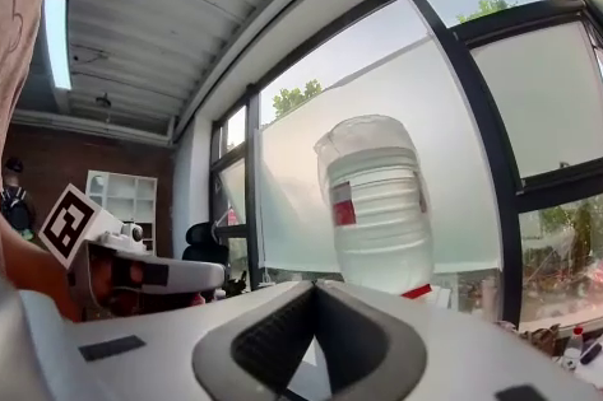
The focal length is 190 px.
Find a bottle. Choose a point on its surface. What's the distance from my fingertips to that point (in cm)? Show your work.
Where the fingertips would meet: pixel (298, 279), depth ≈ 10.7 cm
Bottle: pixel (380, 206), depth ≈ 39.7 cm
Ahead = object depth − fingertip depth = 39.7 − 10.7 = 29.0 cm
Right of the fingertips ≈ 15.6 cm
Down from the fingertips ≈ -1.4 cm
Total distance = √(ahead² + right² + down²) = √(29.0² + 15.6² + (-1.4)²) = 33.0 cm
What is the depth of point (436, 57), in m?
0.810
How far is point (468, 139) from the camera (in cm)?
72.2
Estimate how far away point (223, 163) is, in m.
2.167
